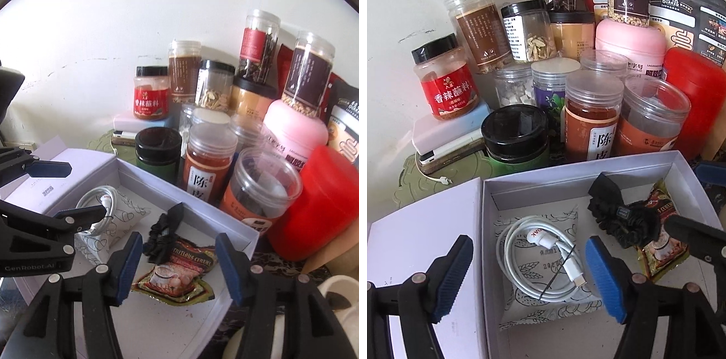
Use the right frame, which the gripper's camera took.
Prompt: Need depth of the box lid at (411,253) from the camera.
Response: 157 millimetres

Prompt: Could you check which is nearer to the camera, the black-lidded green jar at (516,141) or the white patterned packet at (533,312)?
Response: the white patterned packet

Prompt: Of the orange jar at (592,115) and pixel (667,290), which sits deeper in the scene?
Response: the orange jar at (592,115)

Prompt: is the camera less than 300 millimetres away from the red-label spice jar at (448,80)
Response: yes

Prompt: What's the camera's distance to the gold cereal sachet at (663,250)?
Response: 150 millimetres

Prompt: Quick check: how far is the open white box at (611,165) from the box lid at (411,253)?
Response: 222 millimetres

